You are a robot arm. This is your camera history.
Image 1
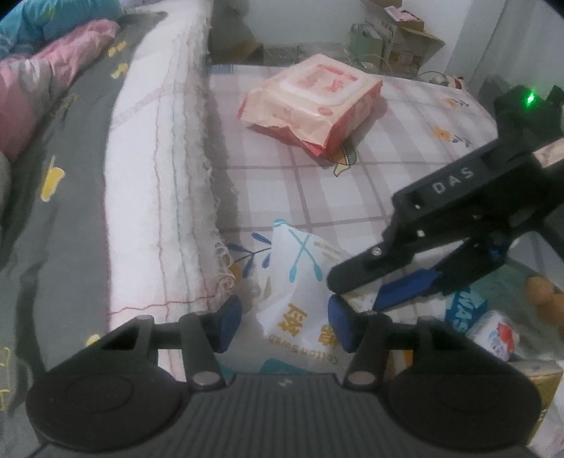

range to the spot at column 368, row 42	1158 mm
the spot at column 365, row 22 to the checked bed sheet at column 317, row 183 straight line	1728 mm
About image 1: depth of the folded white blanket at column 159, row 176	172 mm
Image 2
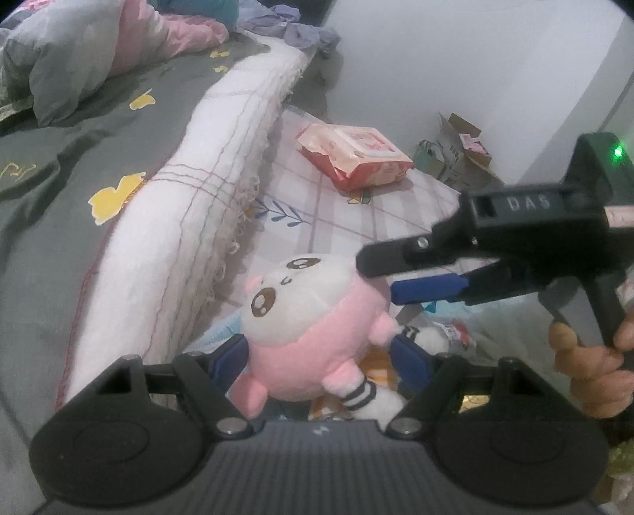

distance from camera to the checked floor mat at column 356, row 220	360 mm
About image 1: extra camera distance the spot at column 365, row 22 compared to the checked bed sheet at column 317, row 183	961 mm
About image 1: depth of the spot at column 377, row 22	1130 mm
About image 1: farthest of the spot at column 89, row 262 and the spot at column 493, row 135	the spot at column 493, row 135
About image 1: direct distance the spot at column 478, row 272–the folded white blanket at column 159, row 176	239 mm
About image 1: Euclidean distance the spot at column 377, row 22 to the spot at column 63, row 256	1813 mm
